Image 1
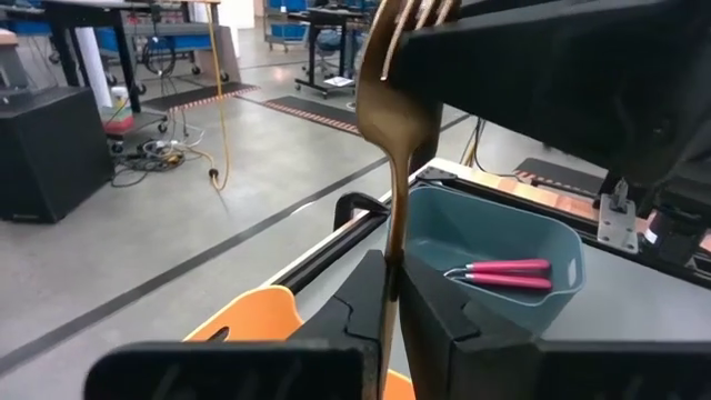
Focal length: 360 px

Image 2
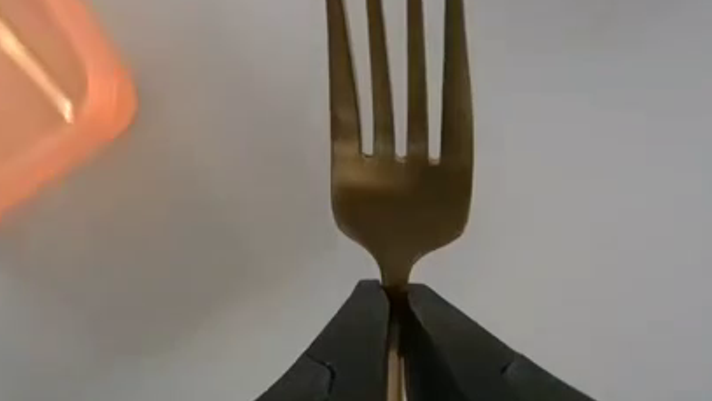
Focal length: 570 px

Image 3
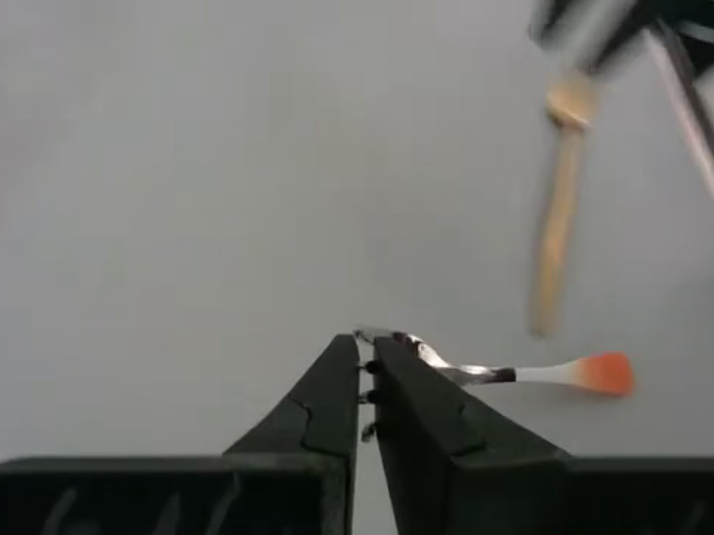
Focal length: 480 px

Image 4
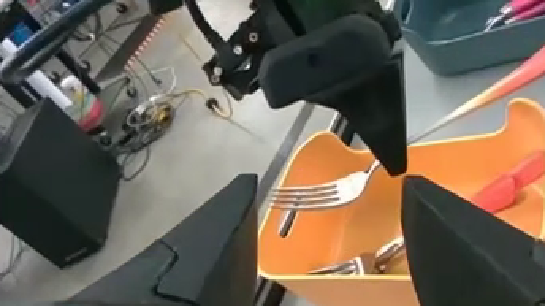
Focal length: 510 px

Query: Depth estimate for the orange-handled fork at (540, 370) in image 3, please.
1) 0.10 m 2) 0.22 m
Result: 2)
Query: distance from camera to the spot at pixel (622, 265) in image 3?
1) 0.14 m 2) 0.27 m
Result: 2)
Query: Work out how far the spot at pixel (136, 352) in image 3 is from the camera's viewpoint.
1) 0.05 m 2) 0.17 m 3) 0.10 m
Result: 2)
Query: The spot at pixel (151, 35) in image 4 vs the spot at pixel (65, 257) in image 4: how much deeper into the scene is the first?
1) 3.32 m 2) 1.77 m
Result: 2)
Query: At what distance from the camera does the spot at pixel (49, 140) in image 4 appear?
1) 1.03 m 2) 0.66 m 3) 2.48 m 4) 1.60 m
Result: 3)
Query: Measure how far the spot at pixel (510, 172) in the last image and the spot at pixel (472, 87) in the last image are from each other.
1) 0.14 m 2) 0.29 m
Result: 1)
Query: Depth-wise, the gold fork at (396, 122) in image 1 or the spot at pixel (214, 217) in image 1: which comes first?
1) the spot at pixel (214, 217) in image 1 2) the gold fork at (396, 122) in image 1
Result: 2)
